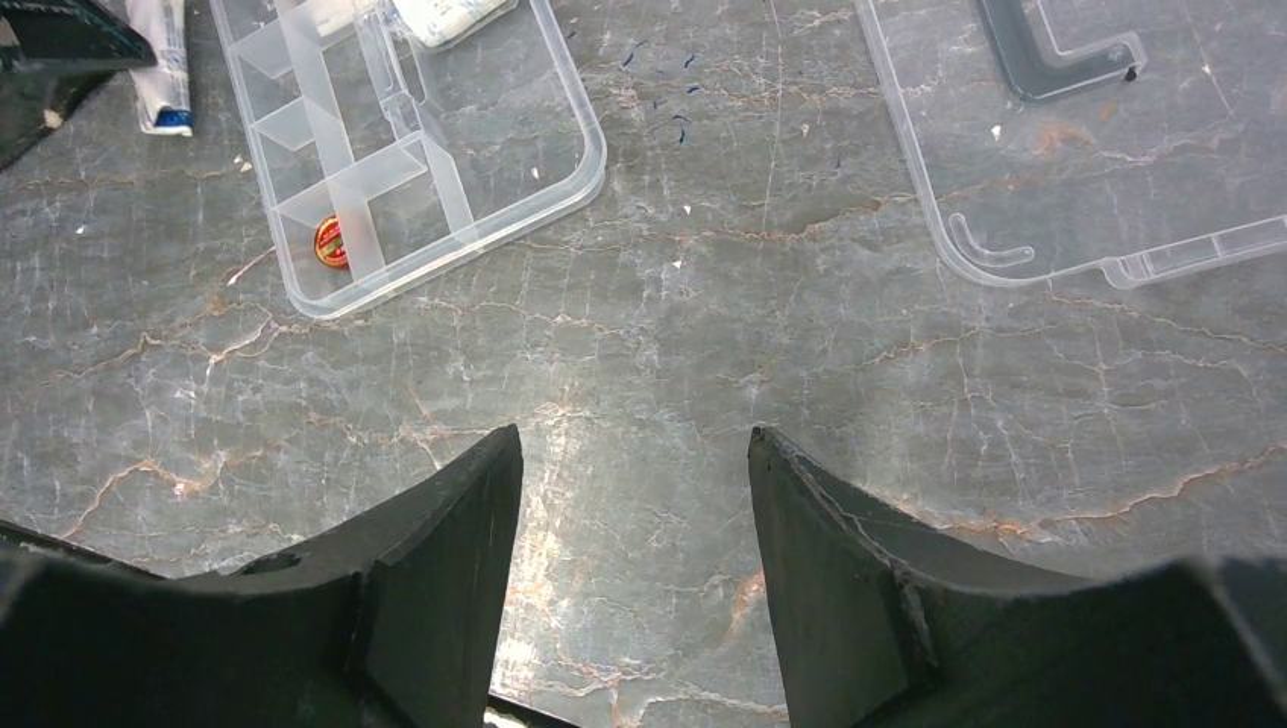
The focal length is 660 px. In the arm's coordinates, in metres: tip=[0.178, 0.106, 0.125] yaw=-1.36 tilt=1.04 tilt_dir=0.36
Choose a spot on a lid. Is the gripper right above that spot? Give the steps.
Lid: at (1087, 109)
Spot straight below the gripper: (706, 447)
Error right in the picture ≈ 0.147 m
Error up in the picture ≈ 0.126 m
Picture right, in the arm's axes = (cos(yaw), sin(yaw)) = (cos(-1.36), sin(-1.36)) = (0.209, -0.978)
Picture up, in the arm's axes = (-sin(yaw), cos(yaw)) = (0.978, 0.209)
Move = error right × picture right + error up × picture up = 0.147 × (0.209, -0.978) + 0.126 × (0.978, 0.209) = (0.154, -0.117) m
New position = tip + move = (0.178, 0.106) + (0.154, -0.117) = (0.332, -0.011) m
Length of the move = √(0.154² + (-0.117)²) = 0.193 m
Lined up (within 0.02 m)? 0.193 ≥ 0.02, so no
